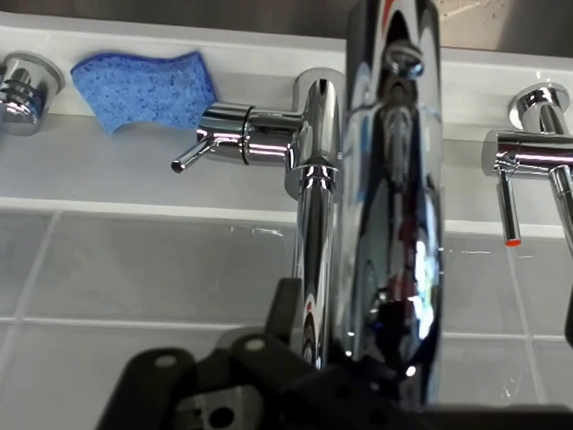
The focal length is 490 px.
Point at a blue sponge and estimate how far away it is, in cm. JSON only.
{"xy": [136, 88], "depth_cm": 41.3}
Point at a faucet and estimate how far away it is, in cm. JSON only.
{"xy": [540, 152], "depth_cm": 40.9}
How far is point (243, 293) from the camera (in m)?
0.397
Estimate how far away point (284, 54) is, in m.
0.412
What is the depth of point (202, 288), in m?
0.395
